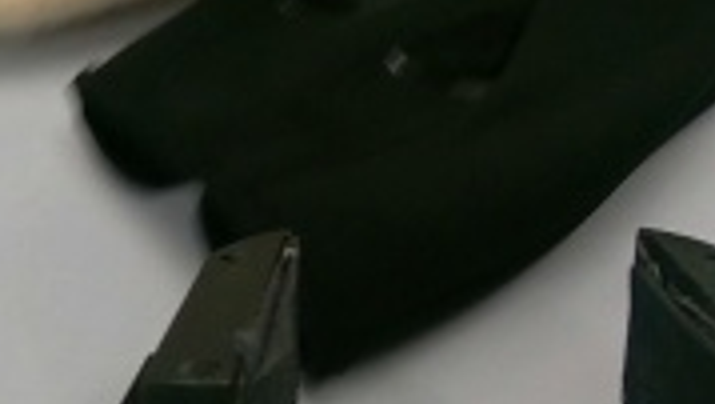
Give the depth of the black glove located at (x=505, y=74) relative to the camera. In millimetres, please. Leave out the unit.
168

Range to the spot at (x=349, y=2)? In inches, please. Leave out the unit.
7.3

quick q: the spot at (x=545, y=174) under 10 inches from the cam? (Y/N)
Y

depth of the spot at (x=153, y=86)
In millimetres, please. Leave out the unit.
176

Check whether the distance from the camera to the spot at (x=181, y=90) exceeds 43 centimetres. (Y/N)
N

